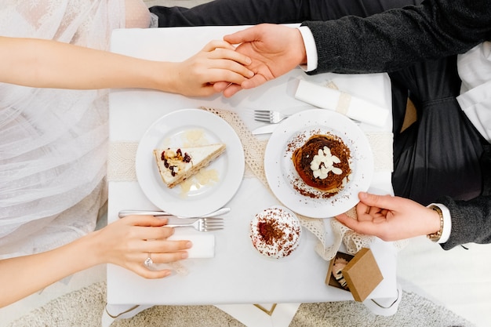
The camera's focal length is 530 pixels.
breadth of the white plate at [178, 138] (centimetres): 20.6
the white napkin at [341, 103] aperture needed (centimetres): 3.8
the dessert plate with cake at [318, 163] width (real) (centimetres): 20.2
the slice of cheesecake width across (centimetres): 5.8
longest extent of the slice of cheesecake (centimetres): 13.1
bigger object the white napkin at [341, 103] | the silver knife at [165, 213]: silver knife
